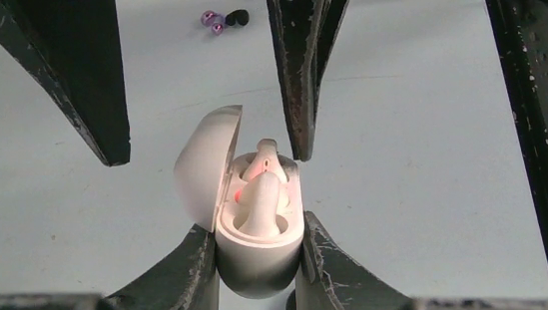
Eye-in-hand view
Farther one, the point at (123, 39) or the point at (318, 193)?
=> The point at (123, 39).
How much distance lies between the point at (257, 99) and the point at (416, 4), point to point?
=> 20.0 cm.
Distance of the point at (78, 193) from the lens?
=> 44.0 cm.
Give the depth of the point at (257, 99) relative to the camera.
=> 45.1 cm.
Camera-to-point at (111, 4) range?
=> 16.6 cm.
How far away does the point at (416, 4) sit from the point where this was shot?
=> 46.6 cm.
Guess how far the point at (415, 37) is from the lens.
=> 45.1 cm.
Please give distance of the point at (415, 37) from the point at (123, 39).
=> 33.1 cm.
